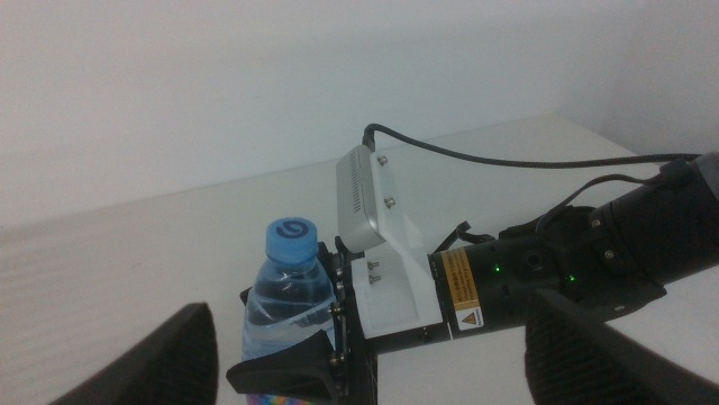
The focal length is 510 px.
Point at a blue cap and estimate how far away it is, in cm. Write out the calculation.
Position in the image: (290, 248)
Edges: (266, 240), (316, 240)
Size in the image = 316 - 266 = 50 px
Real size: about 3.1 cm
Depth = focal length * real size / size in the image = 510 * 3.1 / 50 = 31.6 cm
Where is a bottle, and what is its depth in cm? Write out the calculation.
Position in the image: (290, 298)
Edges: (289, 218), (289, 347)
Size in the image = 347 - 218 = 129 px
Real size: about 8.0 cm
Depth = focal length * real size / size in the image = 510 * 8.0 / 129 = 31.6 cm
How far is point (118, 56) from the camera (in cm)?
52.6
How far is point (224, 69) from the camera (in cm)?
58.5
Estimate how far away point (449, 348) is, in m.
0.46
